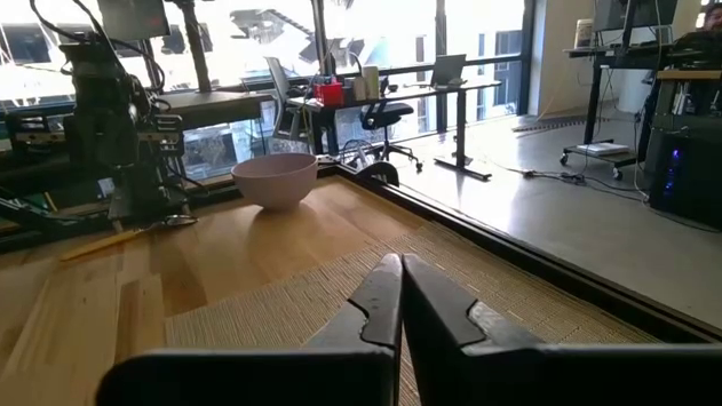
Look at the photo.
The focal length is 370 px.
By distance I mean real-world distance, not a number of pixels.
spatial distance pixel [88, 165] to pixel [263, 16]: 333 centimeters
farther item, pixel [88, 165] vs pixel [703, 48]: Pixel [703, 48]
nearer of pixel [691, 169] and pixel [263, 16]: Pixel [691, 169]
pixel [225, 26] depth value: 321 centimeters
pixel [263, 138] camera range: 349 centimeters
